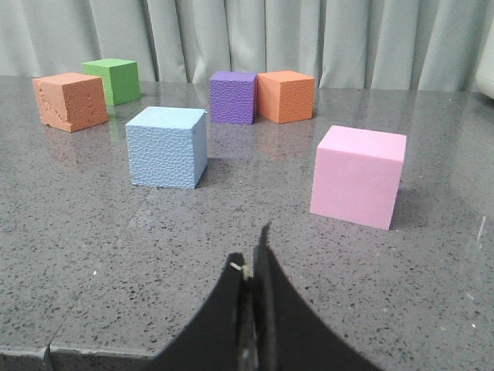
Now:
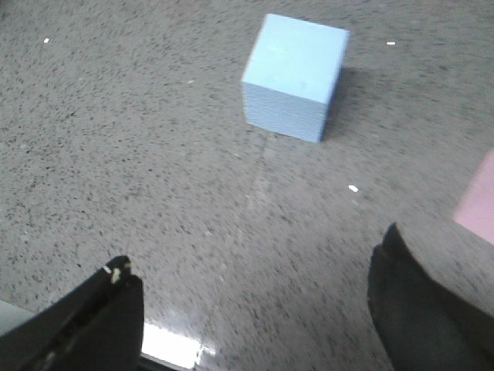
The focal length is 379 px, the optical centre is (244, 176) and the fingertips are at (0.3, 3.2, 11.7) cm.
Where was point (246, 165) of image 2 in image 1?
[130, 204]
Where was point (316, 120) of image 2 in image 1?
[188, 155]
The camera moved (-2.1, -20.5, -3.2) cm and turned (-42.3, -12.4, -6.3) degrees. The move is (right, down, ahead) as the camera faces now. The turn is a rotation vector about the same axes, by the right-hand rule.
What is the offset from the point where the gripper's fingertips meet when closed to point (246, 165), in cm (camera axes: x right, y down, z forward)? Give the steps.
Match in image 1: (130, 204)
Lens distortion: small
With the camera's turn undone = (130, 204) rotated by (42.3, 12.4, 6.3) degrees = (216, -127)
Disparity in y = -127 - 165 = -292 px
Pixels from centre = -127 - 176 = -303 px
Depth = (focal length * move down - pixels from centre * move ahead) / disparity = (379 * (-20.5) - (-303) * (-3.2)) / (-292) = (-7769.5 - 969.6) / (-292) = -8739.1 / (-292) = 29.9 cm
Right of the camera = (x - centre x) * depth / focal length = (246 - 244) * 29.9 / 379 = 0.2 cm
Down from the camera = (y - centre y) * depth / focal length = (165 - 176) * 29.9 / 379 = -0.9 cm
Offset = (right, down, depth) - fingertips = (0.2, -0.9, 29.9) - (0.3, 3.2, 11.7) = (-0.1, -4.1, 18.2) cm
Would the fingertips close on that exact spot? no
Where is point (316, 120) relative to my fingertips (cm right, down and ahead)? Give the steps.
Match in image 1: (188, 155)
Lens distortion: small
With the camera's turn undone = (188, 155) rotated by (42.3, 12.4, 6.3) degrees = (293, -212)
Disparity in y = -212 - 120 = -332 px
Pixels from centre = -212 - 176 = -388 px
Depth = (focal length * move down - pixels from centre * move ahead) / disparity = (379 * (-20.5) - (-388) * (-3.2)) / (-332) = (-7769.5 - 1241.6) / (-332) = -9011.1 / (-332) = 27.1 cm
Right of the camera = (x - centre x) * depth / focal length = (316 - 244) * 27.1 / 379 = 5.1 cm
Down from the camera = (y - centre y) * depth / focal length = (120 - 176) * 27.1 / 379 = -4.0 cm
Offset = (right, down, depth) - fingertips = (5.1, -4.0, 27.1) - (0.3, 3.2, 11.7) = (4.8, -7.2, 15.4) cm
Would the fingertips close on that exact spot? no
